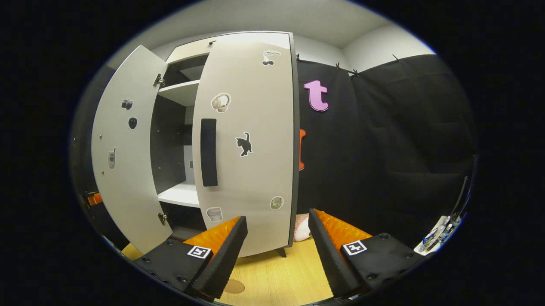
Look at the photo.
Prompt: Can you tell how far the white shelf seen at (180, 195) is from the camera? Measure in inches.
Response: 15.4 in

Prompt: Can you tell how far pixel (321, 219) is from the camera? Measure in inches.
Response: 4.5 in

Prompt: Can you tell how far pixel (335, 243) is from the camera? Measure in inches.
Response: 2.8 in

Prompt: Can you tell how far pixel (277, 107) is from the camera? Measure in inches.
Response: 13.5 in

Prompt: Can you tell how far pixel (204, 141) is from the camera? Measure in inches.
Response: 10.7 in

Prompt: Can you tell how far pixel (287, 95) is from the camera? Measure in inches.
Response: 13.6 in

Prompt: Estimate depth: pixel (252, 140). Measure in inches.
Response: 13.0 in

